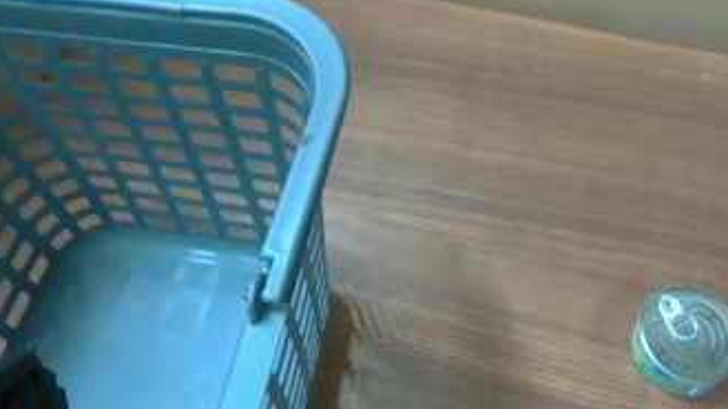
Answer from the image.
**Question:** Work out how far pixel (91, 162) is from the camera's viewpoint.
**Answer:** around 54.8 cm

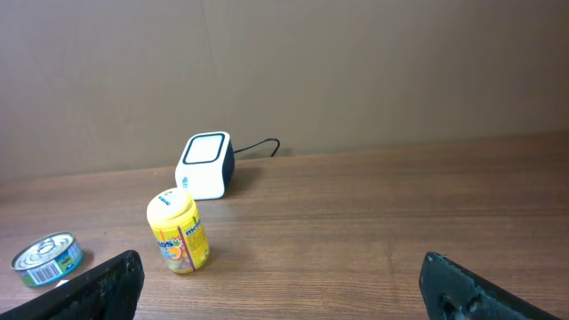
**Question:** Work out how far pixel (332, 61) is from the camera's viewpoint.
**Answer:** around 55.8 cm

